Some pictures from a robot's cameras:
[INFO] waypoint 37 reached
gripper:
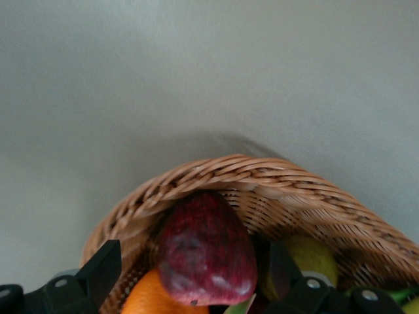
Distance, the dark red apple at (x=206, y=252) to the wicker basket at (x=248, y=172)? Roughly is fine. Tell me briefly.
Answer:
Estimated: 6 cm.
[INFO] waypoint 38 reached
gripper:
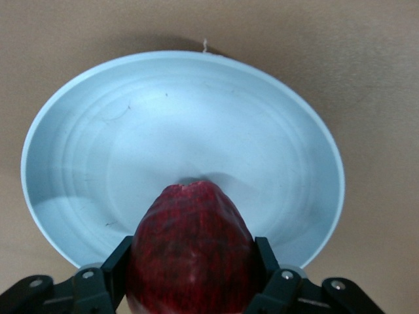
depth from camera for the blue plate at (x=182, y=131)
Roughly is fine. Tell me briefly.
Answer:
About 16 cm from the camera.
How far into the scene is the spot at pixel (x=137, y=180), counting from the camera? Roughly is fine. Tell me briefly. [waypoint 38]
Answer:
Maybe 18 cm.
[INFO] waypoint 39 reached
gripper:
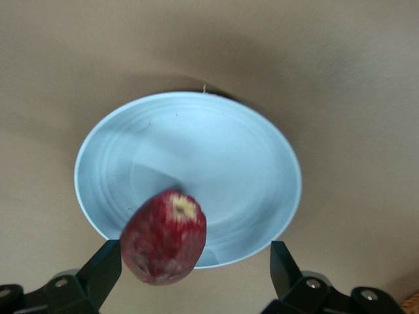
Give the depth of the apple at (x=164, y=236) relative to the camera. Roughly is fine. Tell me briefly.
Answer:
About 19 cm.
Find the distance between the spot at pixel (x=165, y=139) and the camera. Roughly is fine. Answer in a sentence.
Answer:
I'd estimate 23 cm.
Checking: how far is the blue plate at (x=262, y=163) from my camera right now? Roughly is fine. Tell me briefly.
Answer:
Somewhere near 24 cm.
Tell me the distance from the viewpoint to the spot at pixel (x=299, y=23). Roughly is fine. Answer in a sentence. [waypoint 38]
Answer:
It's about 13 cm away.
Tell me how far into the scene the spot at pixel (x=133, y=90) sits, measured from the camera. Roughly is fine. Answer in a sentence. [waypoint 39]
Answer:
The camera is 21 cm from the spot at pixel (x=133, y=90).
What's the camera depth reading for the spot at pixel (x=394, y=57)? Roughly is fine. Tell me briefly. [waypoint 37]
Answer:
Roughly 21 cm.
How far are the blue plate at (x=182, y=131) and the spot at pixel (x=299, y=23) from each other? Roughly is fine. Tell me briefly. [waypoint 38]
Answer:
Close to 9 cm.
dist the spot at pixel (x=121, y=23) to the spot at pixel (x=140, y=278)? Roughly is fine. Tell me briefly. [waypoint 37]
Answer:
22 cm
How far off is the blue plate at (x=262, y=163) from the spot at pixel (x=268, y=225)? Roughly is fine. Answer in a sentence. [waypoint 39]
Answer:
I get 7 cm.
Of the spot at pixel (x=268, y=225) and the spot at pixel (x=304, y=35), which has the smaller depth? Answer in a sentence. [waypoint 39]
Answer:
The spot at pixel (x=304, y=35) is in front.
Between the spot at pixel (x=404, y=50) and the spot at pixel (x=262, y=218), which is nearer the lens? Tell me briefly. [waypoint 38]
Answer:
Closer: the spot at pixel (x=404, y=50)
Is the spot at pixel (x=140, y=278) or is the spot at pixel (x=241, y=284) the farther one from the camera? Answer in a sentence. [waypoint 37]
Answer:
The spot at pixel (x=140, y=278), it's more distant.
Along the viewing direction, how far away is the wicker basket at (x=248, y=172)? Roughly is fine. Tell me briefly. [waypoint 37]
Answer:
Estimated at 17 cm.
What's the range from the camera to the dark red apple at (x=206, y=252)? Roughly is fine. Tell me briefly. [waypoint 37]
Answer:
Roughly 16 cm.
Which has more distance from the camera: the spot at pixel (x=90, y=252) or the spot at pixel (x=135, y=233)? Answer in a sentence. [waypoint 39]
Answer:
The more distant is the spot at pixel (x=90, y=252).
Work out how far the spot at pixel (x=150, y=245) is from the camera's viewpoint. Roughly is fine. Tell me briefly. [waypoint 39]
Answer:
Estimated at 19 cm.
